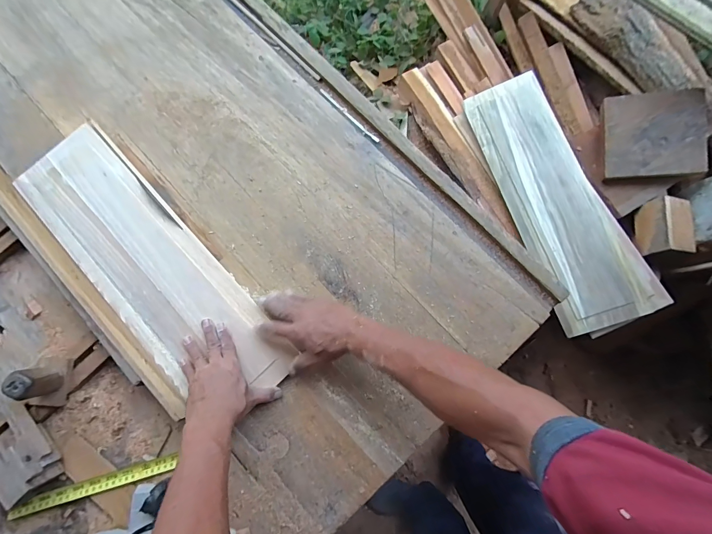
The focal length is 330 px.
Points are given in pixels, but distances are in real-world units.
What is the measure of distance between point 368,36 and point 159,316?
106.1 centimetres

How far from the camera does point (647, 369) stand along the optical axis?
126.4cm

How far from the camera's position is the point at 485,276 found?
22.27 inches

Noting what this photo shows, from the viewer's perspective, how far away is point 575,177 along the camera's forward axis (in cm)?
74.4

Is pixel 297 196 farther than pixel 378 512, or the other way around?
pixel 378 512

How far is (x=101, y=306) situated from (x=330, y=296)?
1.219ft

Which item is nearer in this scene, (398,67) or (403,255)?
(403,255)

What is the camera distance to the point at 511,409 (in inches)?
12.12

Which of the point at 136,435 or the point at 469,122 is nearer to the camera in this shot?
the point at 136,435

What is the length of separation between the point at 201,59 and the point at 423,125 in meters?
0.53

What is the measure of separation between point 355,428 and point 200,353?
276 millimetres

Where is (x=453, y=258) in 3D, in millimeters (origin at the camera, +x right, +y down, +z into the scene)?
(168, -14, 573)

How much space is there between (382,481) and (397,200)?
0.46m

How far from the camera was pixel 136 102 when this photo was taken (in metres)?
0.65

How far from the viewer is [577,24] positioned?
86.3 cm

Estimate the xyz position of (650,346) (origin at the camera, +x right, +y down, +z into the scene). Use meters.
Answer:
(1.107, 0.300, 1.244)

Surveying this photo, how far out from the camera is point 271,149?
62.0 centimetres

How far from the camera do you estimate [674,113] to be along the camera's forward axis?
0.72m

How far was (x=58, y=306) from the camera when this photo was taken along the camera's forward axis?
1.871 ft

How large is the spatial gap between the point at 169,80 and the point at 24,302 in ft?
1.58

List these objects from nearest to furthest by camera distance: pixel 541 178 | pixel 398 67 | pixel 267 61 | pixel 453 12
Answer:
1. pixel 267 61
2. pixel 541 178
3. pixel 453 12
4. pixel 398 67

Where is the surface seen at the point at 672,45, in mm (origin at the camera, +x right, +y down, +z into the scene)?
(808, -565, 846)

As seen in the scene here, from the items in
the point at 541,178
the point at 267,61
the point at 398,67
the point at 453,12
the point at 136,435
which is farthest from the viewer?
the point at 398,67
